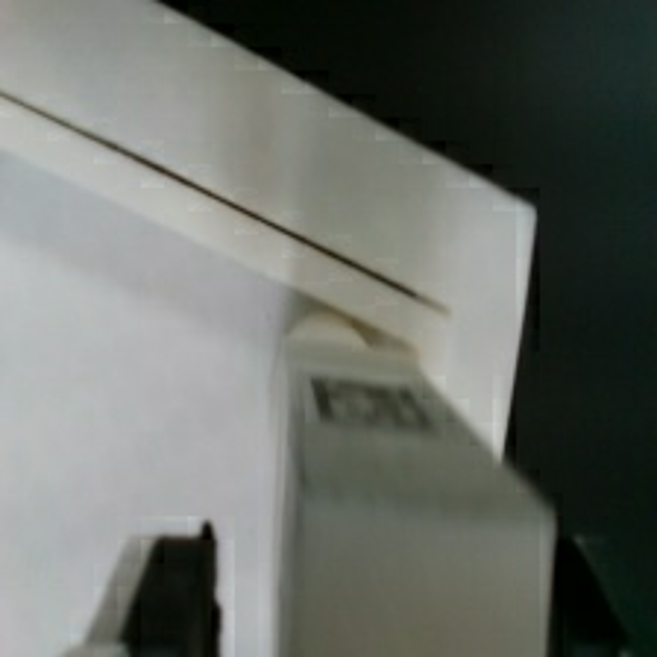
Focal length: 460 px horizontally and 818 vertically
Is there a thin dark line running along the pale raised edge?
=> Yes, a thin dark line runs along the pale edge.
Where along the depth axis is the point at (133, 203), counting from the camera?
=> About 11.1 cm from the camera.
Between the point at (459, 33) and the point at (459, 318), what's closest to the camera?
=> It looks like the point at (459, 318) is nearer.
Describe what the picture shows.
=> A blurry close-up shows a pale, blocky object with a dark marking in front of the corner of a white panel with a raised edge, against a dark background.
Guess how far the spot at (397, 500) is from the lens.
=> Estimated at 6.7 cm.
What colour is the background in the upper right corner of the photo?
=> The background there is very dark, close to black.
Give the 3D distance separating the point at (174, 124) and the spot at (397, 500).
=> Straight line: 7.6 cm.
